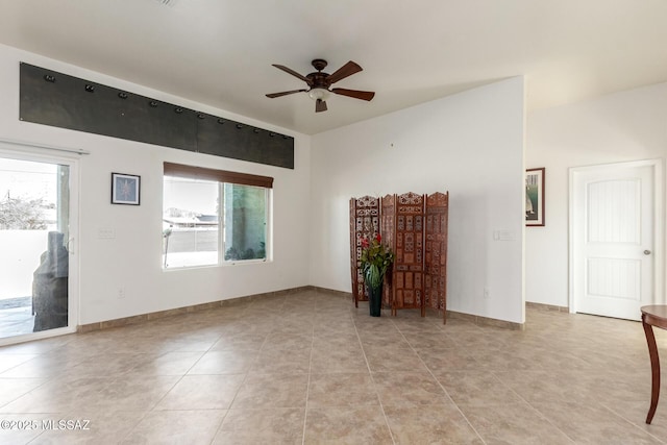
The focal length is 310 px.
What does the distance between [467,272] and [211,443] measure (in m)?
3.63

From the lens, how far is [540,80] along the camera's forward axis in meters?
3.94

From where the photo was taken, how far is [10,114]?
3.23 metres

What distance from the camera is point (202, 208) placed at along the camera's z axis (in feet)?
16.1

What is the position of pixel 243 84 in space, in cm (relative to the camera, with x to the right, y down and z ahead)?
(-120, -183, 408)

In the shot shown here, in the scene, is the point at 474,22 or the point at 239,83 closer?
the point at 474,22

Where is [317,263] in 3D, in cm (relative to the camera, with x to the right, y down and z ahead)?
(-33, 82, 619)

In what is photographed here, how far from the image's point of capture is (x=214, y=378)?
2.58 metres

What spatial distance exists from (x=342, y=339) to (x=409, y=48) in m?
3.26

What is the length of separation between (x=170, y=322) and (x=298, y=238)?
2729 millimetres

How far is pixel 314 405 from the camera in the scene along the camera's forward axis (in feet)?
7.19

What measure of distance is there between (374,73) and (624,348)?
13.5ft

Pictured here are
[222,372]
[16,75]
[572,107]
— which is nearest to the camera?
[222,372]

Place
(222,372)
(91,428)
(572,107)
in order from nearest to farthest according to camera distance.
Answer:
(91,428) < (222,372) < (572,107)

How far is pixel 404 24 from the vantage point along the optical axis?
9.35 ft

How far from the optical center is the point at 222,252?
5.08 m

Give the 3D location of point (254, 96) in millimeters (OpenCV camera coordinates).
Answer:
(-1139, -1826, 4445)

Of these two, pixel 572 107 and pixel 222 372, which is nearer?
pixel 222 372

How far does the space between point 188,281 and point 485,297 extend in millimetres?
4230

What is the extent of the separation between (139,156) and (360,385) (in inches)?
154

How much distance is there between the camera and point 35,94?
11.0 ft

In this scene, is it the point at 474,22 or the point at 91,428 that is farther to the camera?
the point at 474,22

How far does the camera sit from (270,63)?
3.53 meters
